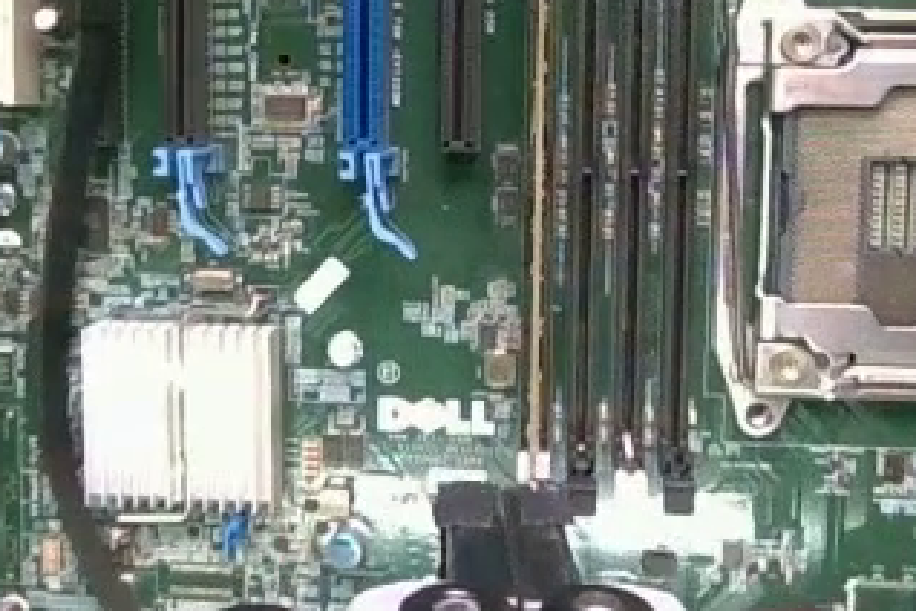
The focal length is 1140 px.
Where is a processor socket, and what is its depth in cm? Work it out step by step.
Location: (903, 185)
Edges: (899, 400), (903, 11)
Apparent size = √((903 - 899)² + (400 - 11)²) = 389 px
Real size ≈ 8.3 cm
Distance from the camera = focal length × real size / apparent size = 1140 × 8.3 / 389 = 24.3 cm
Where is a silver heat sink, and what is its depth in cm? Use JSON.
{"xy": [182, 413], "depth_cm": 25.7}
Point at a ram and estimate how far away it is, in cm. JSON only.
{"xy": [545, 142], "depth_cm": 25.1}
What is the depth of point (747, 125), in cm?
24.6
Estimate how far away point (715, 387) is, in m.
0.252
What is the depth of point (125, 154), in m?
0.263
